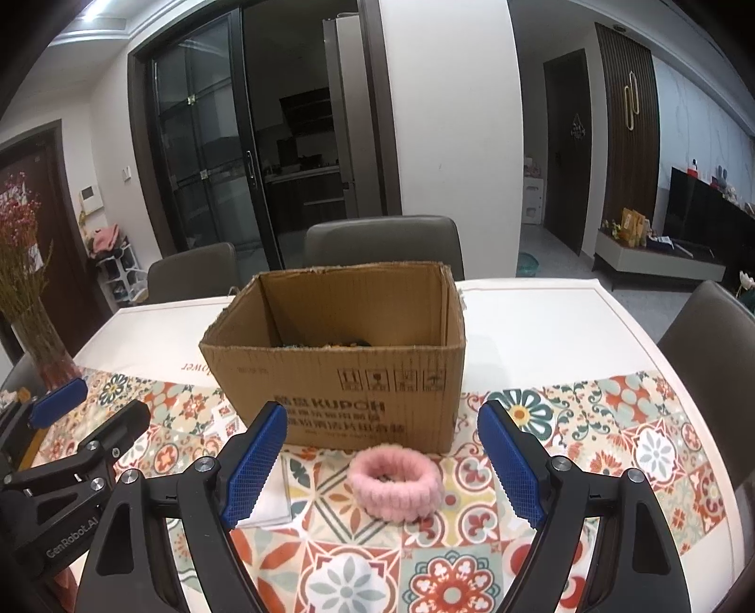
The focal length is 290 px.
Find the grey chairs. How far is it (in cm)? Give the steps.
Pixel: (382, 245)
Opposite edges: (305, 234), (461, 249)
Apparent size = sqrt((461 - 305)^2 + (249 - 234)^2) = 157 px
Physical size: about 35.6 cm
Distance = focal length * physical size / apparent size = 290 * 35.6 / 157 = 65.8 cm
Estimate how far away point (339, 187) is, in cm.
295.4
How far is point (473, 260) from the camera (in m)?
1.384
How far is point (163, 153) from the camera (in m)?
1.168
